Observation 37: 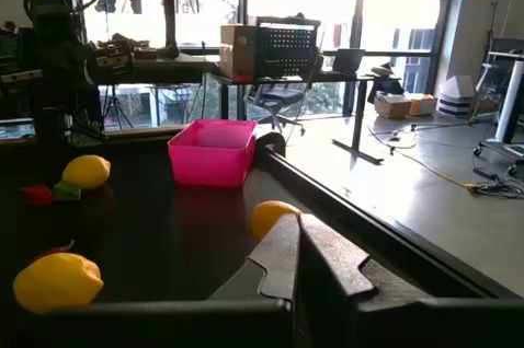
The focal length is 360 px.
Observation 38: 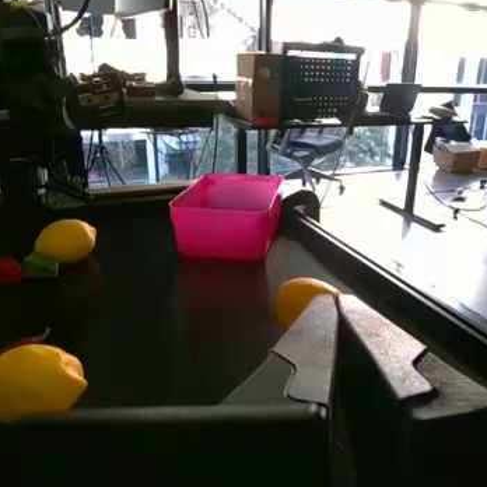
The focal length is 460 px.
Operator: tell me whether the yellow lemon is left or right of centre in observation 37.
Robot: left
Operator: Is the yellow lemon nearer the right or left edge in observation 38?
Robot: left
